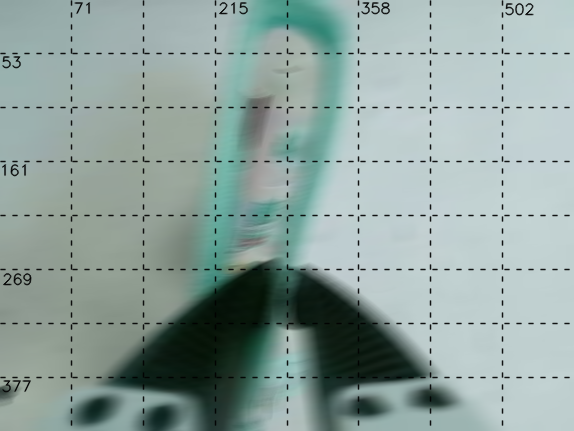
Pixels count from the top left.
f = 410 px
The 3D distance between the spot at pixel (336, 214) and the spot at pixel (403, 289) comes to eight centimetres.
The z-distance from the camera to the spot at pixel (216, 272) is fourteen centimetres.
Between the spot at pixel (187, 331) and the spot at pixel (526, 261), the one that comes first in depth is the spot at pixel (187, 331).
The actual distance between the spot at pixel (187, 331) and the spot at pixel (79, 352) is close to twenty-seven centimetres.
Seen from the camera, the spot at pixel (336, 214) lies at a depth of thirty-two centimetres.
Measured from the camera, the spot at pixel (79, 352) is thirty-two centimetres away.
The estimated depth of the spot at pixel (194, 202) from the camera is thirty-three centimetres.
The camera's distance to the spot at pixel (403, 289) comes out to thirty-one centimetres.
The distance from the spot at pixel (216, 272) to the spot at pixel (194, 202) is twenty centimetres.
